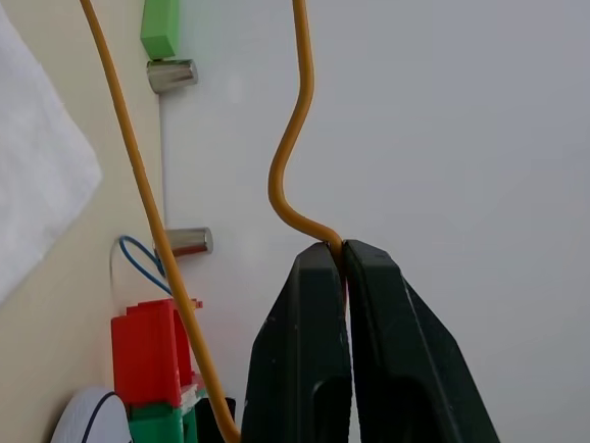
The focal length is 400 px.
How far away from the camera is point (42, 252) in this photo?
0.342 meters

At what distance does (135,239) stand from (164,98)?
1.052 ft

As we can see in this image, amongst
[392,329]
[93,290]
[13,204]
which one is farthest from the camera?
[93,290]

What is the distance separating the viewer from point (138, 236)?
56.9 centimetres

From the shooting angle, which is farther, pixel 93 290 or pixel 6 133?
pixel 93 290

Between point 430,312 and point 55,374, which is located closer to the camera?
point 430,312

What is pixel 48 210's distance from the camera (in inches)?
14.19

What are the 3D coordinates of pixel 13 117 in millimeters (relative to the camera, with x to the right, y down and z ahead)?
(-237, -87, 333)

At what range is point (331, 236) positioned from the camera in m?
0.099

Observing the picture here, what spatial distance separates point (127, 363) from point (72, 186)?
208 millimetres

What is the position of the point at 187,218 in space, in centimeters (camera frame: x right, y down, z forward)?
(-18.7, -0.5, 69.8)

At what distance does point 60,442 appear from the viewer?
32.2cm

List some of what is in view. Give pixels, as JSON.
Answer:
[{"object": "wire", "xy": [306, 88]}]

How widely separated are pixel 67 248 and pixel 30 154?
0.335ft

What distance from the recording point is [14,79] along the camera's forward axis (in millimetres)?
341

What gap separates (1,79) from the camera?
325 millimetres

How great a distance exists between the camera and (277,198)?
10.7 cm
